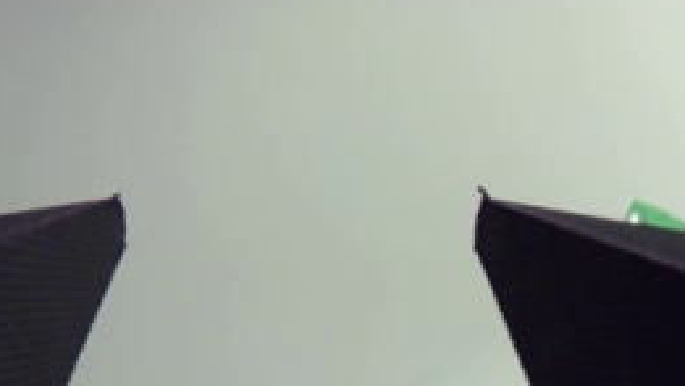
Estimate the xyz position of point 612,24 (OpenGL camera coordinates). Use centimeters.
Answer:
(31.1, 17.5, -61.0)

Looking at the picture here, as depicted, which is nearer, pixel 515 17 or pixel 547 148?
pixel 547 148

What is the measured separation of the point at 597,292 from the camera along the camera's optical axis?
79 millimetres

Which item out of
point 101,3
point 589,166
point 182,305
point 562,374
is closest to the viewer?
point 562,374

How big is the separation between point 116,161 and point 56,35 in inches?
8.56

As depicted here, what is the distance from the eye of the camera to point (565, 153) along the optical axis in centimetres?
47.6

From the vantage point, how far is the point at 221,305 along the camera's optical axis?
0.378m

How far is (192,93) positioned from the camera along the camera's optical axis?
51.6cm

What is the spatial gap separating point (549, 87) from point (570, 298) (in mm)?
487

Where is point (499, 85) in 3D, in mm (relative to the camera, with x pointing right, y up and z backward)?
(147, 95, -535)

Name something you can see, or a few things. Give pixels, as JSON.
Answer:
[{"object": "duplo", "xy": [652, 214]}]

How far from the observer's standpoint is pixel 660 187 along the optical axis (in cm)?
44.9

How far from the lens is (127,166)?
454 mm

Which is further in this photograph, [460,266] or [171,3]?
[171,3]

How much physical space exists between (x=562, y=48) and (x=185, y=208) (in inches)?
15.98

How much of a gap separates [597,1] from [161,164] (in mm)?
526

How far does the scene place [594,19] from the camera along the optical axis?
61.5 cm

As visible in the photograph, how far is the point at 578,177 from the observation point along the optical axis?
458mm
